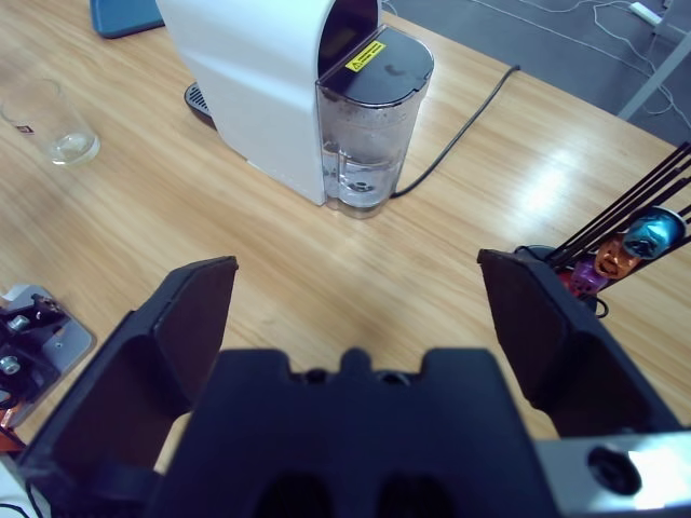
Relative to the camera, the point at [511, 328] sits at a depth of 0.098 metres.
The range from the camera to the point at [148, 101] is 0.474 metres.
The point at [78, 100] lies at roughly 0.471 metres from the camera.
Between the point at [568, 380] and the point at [279, 97], the more distant from the lens is the point at [279, 97].
